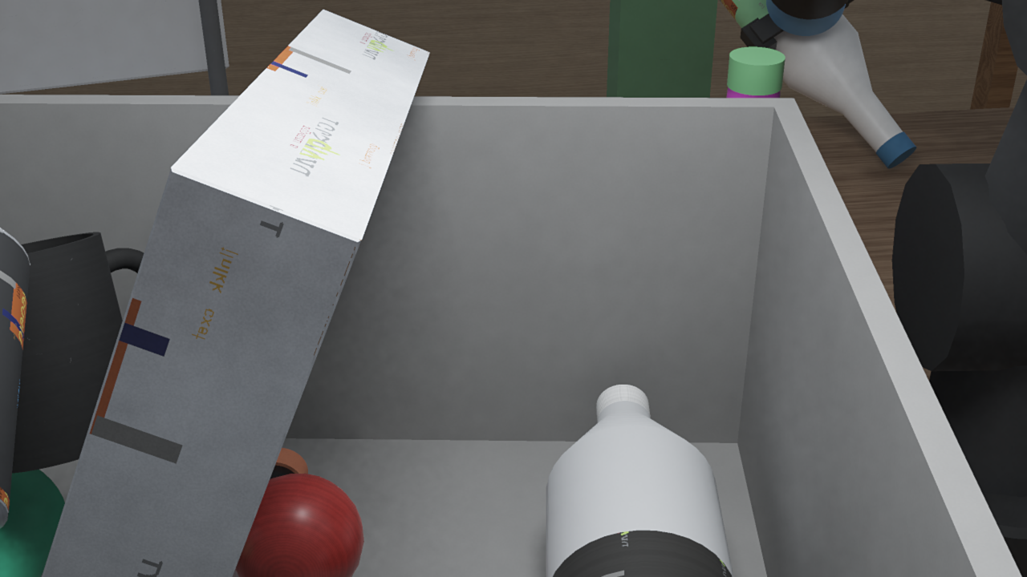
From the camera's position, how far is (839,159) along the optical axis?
1.11 meters

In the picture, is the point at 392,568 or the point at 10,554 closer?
the point at 10,554

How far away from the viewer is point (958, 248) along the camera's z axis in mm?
583

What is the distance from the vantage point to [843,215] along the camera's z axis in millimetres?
530

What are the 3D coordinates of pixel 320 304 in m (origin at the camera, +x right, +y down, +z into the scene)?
(-0.058, 0.005, 0.369)

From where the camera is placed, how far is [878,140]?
3.534ft

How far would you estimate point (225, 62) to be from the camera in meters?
1.97

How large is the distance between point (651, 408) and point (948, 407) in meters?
0.17

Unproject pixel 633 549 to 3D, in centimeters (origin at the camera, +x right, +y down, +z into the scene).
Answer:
(5.2, 11.4, 53.8)

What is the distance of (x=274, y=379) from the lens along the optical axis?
0.38m

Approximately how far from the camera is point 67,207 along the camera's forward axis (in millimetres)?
676

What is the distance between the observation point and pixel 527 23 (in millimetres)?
4032

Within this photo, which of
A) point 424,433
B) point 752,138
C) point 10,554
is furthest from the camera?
point 424,433

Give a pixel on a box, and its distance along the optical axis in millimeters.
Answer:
(234, 308), 370 millimeters

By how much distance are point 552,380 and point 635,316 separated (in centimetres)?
6.5

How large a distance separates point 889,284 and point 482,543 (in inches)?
16.21

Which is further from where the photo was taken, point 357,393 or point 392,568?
point 357,393

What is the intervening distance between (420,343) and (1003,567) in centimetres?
42.2
